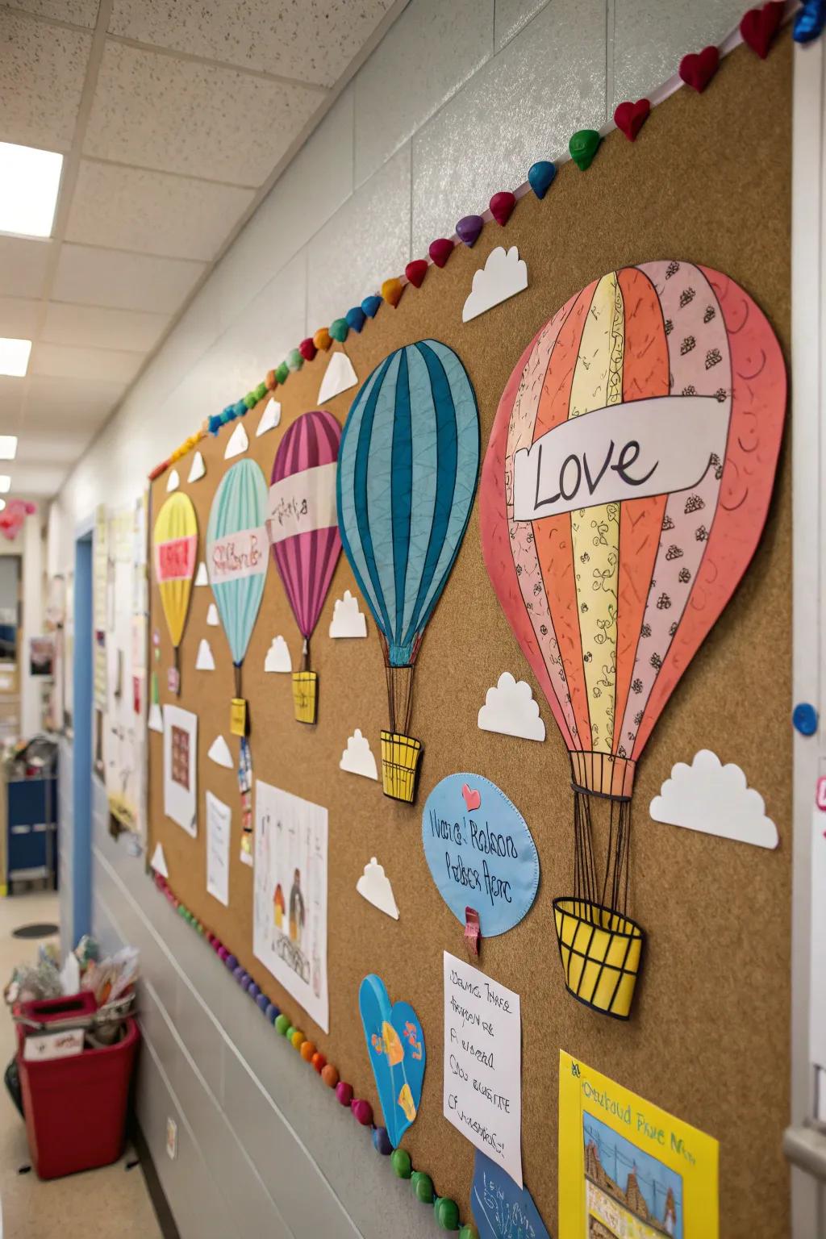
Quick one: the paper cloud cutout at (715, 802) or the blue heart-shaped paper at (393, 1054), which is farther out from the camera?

blue heart-shaped paper

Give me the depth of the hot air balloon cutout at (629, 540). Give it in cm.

115.8

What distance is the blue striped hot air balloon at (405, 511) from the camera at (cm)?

154.3

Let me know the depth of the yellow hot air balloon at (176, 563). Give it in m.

2.722

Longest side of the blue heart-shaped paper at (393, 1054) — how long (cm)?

22.5

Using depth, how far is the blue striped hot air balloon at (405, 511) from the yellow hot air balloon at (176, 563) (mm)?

1295

